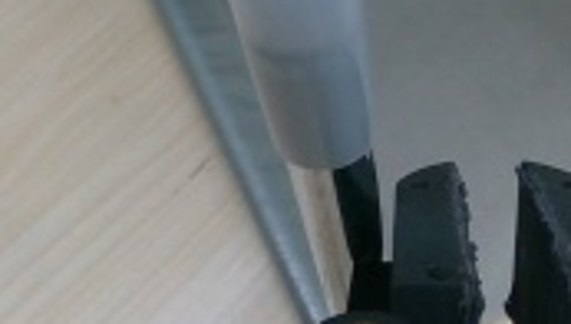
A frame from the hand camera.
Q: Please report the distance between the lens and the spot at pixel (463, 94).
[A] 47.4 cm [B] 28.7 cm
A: [B] 28.7 cm
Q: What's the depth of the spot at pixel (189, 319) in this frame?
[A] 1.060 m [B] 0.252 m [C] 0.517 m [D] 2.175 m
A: [B] 0.252 m
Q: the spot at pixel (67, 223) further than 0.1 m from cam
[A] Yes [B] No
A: [A] Yes
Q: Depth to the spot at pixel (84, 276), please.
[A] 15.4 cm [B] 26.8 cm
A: [B] 26.8 cm
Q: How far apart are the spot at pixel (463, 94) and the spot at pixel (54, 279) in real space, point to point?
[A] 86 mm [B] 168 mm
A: [B] 168 mm
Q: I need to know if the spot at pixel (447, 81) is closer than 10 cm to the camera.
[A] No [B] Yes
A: [A] No
